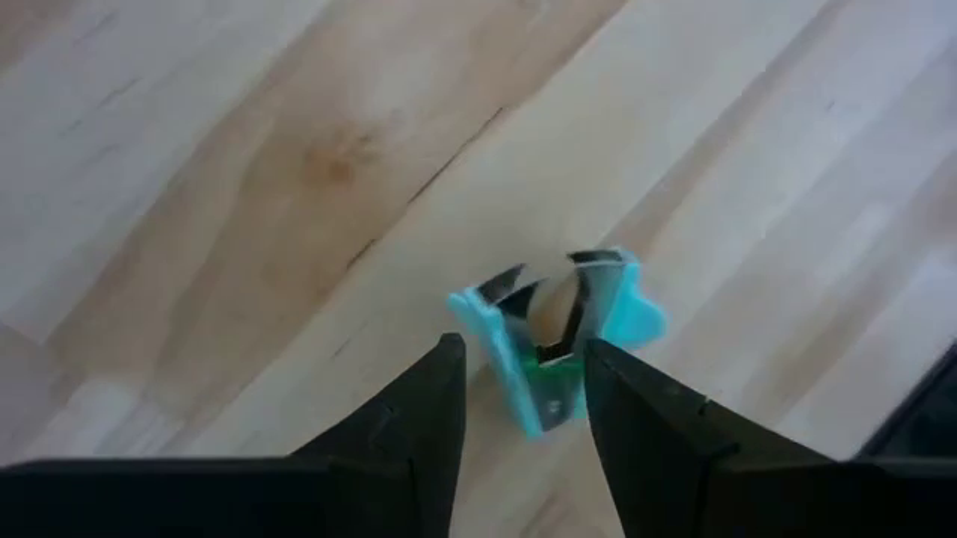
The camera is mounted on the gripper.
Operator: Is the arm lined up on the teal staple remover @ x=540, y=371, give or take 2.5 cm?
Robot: yep
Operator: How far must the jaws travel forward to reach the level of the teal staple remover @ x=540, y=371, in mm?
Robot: 13 mm
